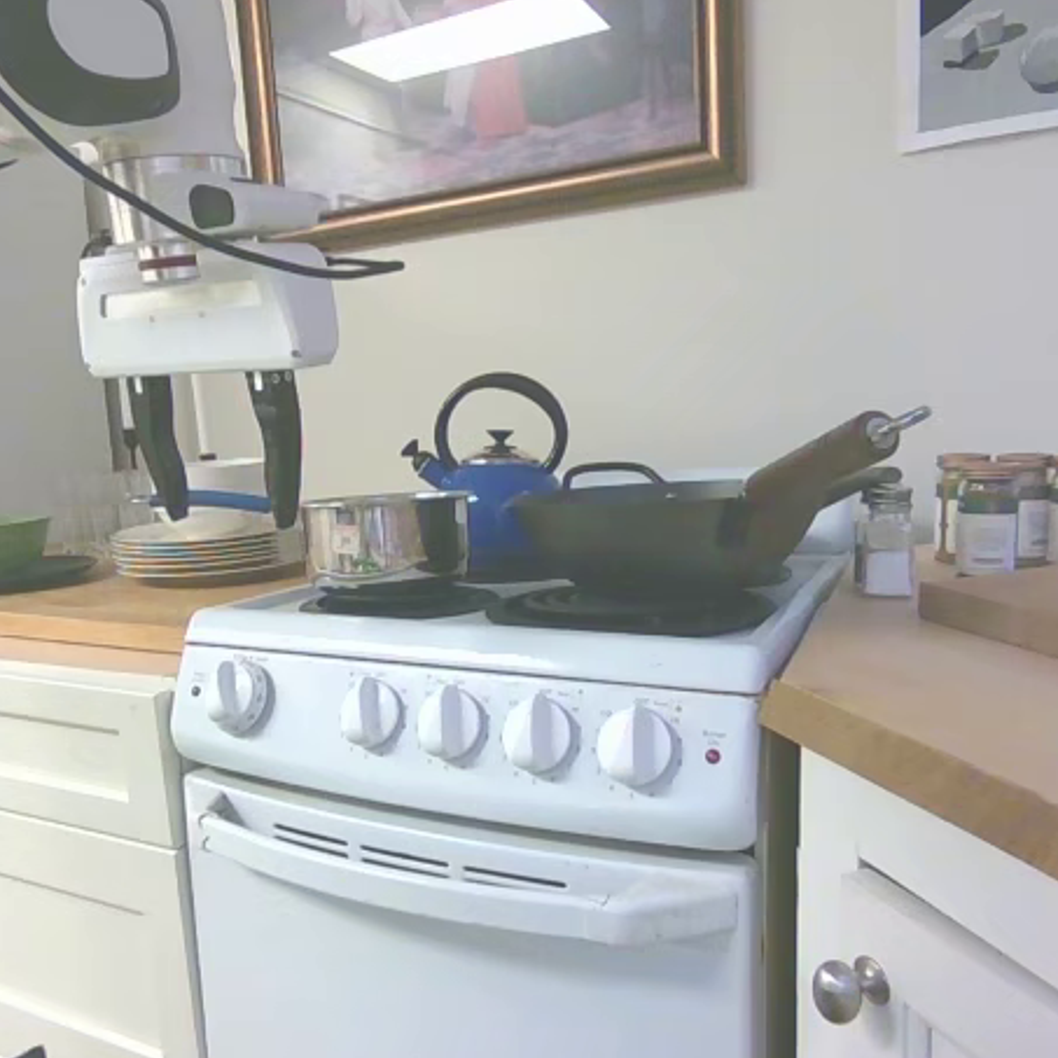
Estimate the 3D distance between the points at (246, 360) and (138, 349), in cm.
9.3
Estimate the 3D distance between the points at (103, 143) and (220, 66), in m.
0.082
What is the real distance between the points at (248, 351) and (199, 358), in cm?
4.2
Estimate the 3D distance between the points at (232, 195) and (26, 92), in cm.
10.9
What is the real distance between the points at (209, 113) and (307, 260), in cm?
10.4
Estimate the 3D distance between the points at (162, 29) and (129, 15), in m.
0.022
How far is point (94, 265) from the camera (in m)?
0.606
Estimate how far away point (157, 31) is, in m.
0.486
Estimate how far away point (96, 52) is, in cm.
45.8
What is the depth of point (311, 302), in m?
0.538
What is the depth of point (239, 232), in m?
0.523
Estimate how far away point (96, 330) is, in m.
0.619
